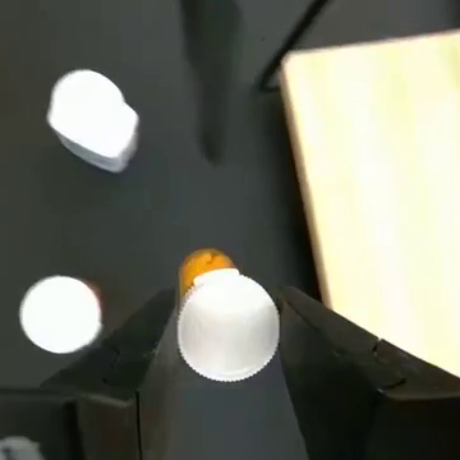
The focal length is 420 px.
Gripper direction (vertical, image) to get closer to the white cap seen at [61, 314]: down.
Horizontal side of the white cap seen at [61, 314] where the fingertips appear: right
